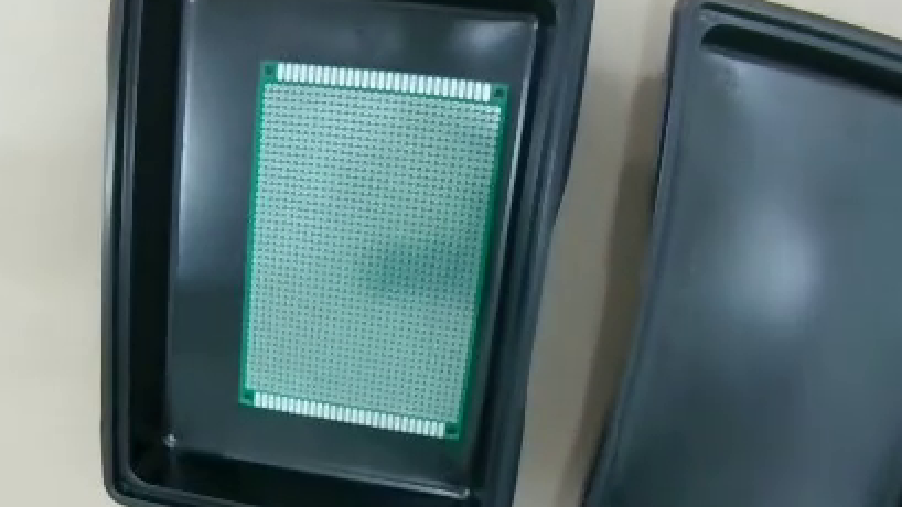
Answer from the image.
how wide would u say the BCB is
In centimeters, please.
8 cm
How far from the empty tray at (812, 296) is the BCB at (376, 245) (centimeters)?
15 cm
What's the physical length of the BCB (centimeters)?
12 cm
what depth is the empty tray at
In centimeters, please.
24 cm
